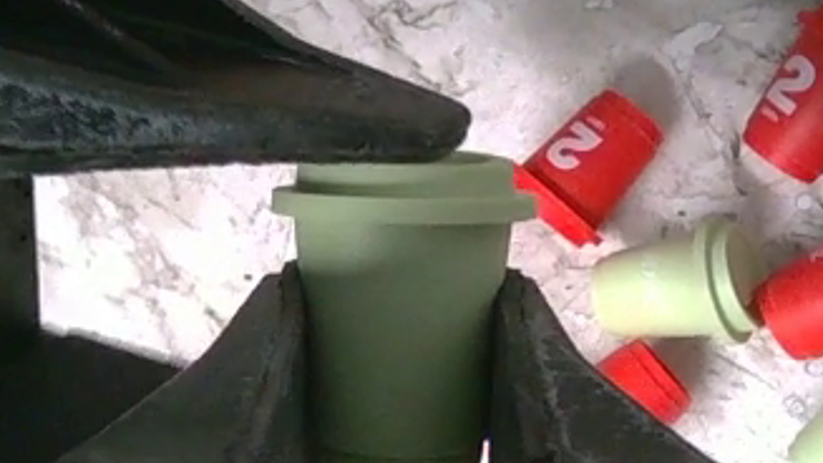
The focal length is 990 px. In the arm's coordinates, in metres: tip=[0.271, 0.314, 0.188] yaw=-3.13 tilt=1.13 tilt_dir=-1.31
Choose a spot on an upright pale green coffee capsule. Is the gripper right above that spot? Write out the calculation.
Upright pale green coffee capsule: pixel (393, 381)
Where the gripper would land: (650, 336)
Error right in the picture ≈ 0.012 m (as if seen from straight overhead; perspective puts the point's pixel left of the landing spot)
Error up in the picture ≈ -0.011 m
Picture right, in the arm's axes = (cos(yaw), sin(yaw)) = (cos(-3.13), sin(-3.13)) = (-1.000, -0.012)
Picture up, in the arm's axes = (-sin(yaw), cos(yaw)) = (0.012, -1.000)
Move = error right × picture right + error up × picture up = 0.012 × (-1.000, -0.012) + (-0.011) × (0.012, -1.000) = (-0.012, 0.011) m
Goal = tip + move = (0.271, 0.314) + (-0.012, 0.011) = (0.259, 0.325) m
Length of the move = √((-0.012)² + 0.011²) = 0.016 m
Lined up (within 0.02 m)? 0.016 < 0.02, so yes
